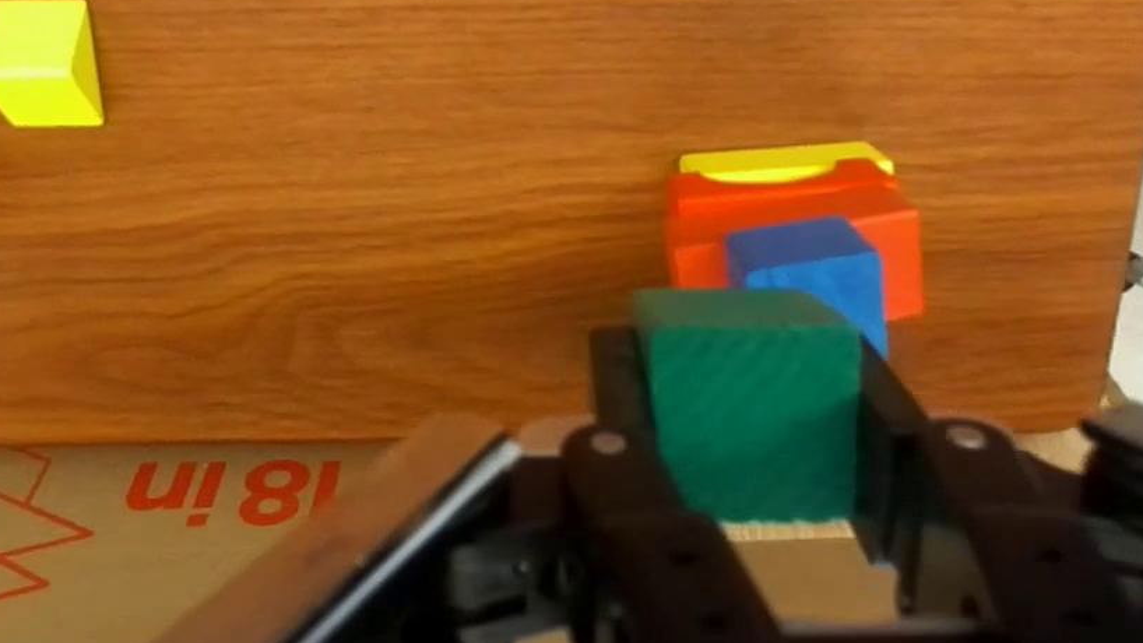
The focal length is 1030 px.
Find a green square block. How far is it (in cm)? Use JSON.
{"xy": [755, 361], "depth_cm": 15.5}
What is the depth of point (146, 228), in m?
0.35
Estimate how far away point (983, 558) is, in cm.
9.8
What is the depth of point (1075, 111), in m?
0.34
